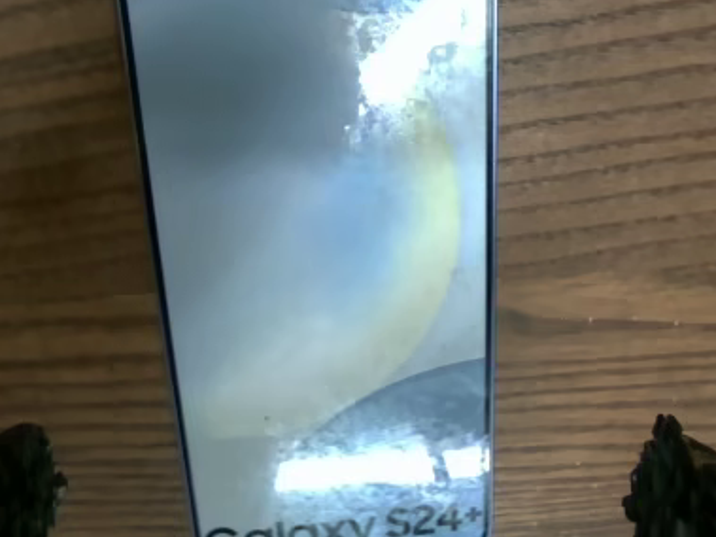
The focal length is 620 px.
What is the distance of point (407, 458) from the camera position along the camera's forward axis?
15.2cm

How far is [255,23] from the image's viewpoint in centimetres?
12.0

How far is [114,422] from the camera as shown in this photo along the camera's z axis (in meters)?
0.150

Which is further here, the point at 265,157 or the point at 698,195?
the point at 698,195

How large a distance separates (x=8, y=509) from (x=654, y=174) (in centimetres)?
14.6

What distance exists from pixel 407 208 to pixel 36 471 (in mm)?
84

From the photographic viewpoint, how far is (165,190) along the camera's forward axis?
0.127 metres

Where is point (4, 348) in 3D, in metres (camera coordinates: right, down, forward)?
(-0.081, 0.018, 0.141)

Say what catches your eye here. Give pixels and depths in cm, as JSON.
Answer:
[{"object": "phone", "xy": [346, 507], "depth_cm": 15.4}]

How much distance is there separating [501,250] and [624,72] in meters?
0.050

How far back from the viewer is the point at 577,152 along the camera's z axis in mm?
144

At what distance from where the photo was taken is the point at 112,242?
13.7 cm

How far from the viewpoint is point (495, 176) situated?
142 millimetres

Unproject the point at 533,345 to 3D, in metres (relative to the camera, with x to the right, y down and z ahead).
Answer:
(0.045, 0.019, 0.157)

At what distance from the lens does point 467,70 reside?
127 mm

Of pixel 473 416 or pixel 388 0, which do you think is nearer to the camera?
pixel 388 0

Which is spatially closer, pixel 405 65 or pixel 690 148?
pixel 405 65

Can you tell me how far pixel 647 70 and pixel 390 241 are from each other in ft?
0.236
